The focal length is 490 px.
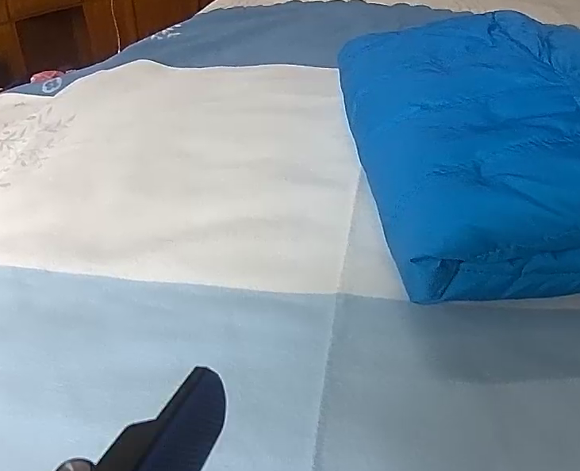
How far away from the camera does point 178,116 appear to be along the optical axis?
47.1 centimetres

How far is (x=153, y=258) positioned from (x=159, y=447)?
24.5 centimetres

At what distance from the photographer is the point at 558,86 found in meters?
0.275

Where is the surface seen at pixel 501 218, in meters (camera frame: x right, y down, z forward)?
(0.103, -0.009, 0.223)

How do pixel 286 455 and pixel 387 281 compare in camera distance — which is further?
pixel 387 281

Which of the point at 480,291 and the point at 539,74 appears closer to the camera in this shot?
the point at 480,291

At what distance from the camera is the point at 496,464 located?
0.186 meters

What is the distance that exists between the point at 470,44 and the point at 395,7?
439 millimetres

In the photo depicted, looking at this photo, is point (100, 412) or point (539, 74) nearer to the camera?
point (100, 412)

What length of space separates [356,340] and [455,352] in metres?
0.052

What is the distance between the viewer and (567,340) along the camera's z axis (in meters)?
0.230

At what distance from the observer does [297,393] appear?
0.232 metres

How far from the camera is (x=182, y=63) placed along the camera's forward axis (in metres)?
0.582

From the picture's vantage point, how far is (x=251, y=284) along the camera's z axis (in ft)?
0.956

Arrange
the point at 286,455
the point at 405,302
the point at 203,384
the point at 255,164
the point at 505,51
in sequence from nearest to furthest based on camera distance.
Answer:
the point at 203,384, the point at 286,455, the point at 405,302, the point at 505,51, the point at 255,164

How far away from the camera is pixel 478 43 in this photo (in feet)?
1.108

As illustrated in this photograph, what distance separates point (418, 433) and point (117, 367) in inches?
6.49

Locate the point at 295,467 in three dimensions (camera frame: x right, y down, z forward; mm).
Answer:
(-2, 104, 202)

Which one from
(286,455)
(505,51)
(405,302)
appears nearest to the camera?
(286,455)

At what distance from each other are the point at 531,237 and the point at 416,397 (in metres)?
0.099

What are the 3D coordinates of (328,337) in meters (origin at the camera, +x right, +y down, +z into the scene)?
(0.019, 0.054, 0.256)

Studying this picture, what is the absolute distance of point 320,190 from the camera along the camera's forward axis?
14.00 inches

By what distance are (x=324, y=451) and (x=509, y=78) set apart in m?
0.260
